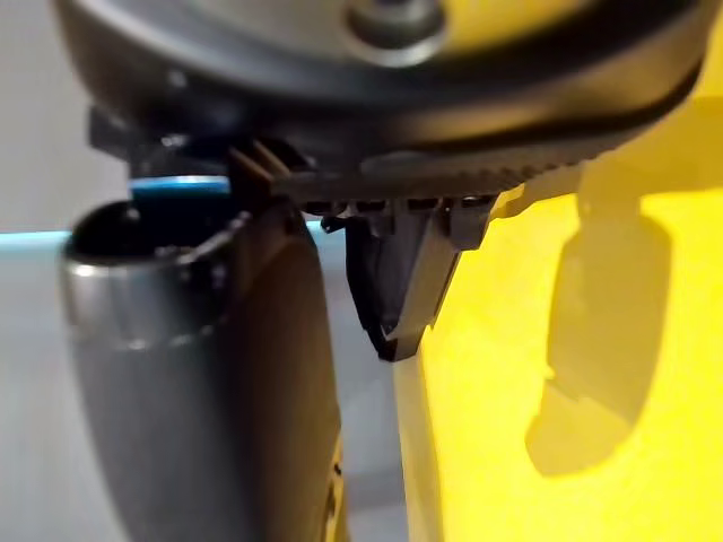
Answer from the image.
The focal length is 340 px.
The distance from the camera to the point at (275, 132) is 4.9 cm.
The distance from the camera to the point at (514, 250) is 15.8 cm.
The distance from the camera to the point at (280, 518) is 6.6 cm.
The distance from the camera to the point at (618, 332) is 11.3 cm.
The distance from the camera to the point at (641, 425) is 10.7 cm.
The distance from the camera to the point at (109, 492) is 5.2 cm.
